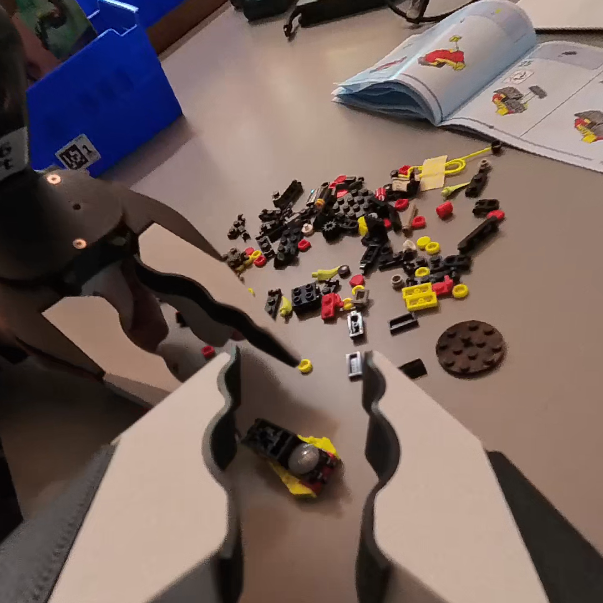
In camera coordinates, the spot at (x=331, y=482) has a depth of 20.0 centimetres.
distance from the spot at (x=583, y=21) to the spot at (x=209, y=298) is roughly 35.7 centimetres
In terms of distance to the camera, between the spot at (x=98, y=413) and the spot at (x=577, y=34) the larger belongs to the spot at (x=577, y=34).
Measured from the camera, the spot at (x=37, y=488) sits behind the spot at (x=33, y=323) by 7.4 centimetres.
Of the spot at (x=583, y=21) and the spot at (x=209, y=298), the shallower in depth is the spot at (x=209, y=298).
